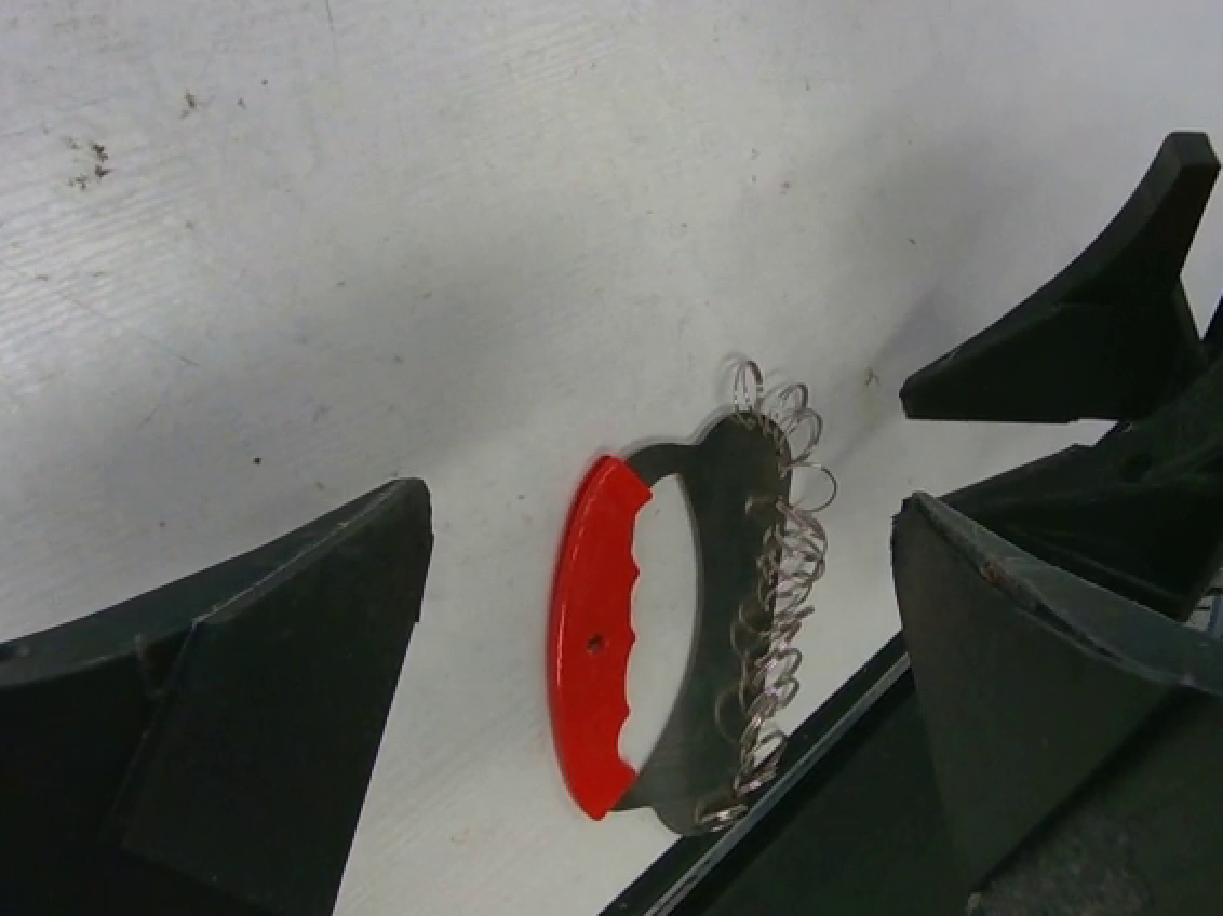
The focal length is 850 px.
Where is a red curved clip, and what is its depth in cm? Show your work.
Position in the image: (597, 571)
Edge pixels: (585, 810), (606, 457)
Span in the image = sqrt((606 - 585)^2 + (810 - 457)^2) = 354 px
Actual span ≈ 11.7 cm
Distance from the camera = focal length * actual span / span in the image = 850 * 11.7 / 354 = 28.1 cm
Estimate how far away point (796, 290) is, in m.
0.320
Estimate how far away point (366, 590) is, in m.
0.121
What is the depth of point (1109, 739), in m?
0.072
